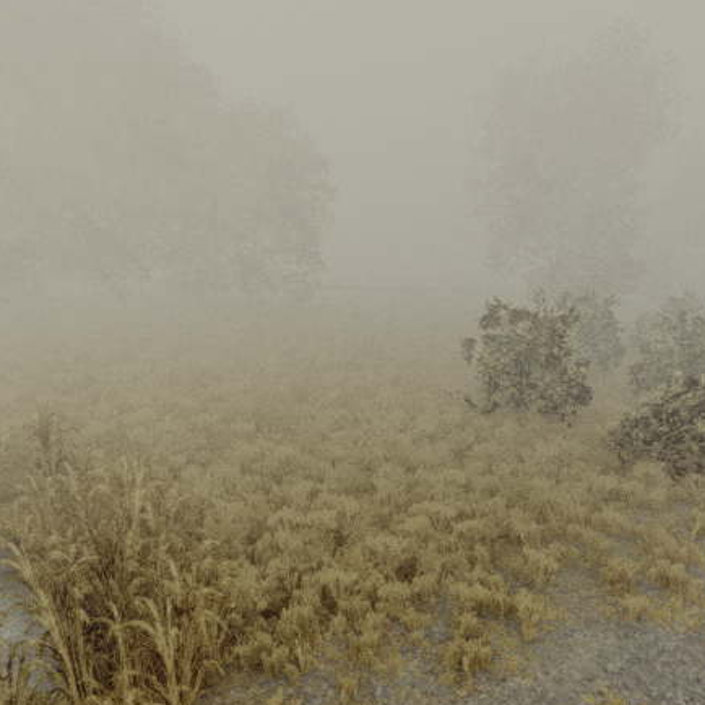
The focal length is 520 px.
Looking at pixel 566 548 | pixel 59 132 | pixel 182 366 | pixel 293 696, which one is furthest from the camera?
pixel 59 132

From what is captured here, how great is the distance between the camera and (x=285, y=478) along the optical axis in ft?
34.1

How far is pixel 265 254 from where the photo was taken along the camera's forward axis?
33254 millimetres

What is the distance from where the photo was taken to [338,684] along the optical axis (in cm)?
526

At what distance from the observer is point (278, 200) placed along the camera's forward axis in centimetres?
3084

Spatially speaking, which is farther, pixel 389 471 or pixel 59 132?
pixel 59 132

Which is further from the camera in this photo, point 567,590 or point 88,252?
point 88,252

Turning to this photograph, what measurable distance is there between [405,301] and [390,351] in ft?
76.5

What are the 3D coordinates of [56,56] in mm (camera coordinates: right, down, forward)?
(-13169, -13052, 26063)

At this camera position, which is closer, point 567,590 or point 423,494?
point 567,590

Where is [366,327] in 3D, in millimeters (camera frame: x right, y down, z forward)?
(902, -1312, 30858)

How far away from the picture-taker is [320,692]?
5.26m

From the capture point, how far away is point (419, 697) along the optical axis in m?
5.20

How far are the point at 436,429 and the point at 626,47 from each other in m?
29.3

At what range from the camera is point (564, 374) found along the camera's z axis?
13161mm

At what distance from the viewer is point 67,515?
8241mm

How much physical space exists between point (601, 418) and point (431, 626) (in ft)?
35.5

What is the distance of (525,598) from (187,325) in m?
23.5

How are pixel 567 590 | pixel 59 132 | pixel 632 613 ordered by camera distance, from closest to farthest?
pixel 632 613
pixel 567 590
pixel 59 132

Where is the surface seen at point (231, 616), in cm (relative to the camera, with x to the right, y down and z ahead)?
(-148, 326, 616)

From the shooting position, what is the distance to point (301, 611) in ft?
20.0
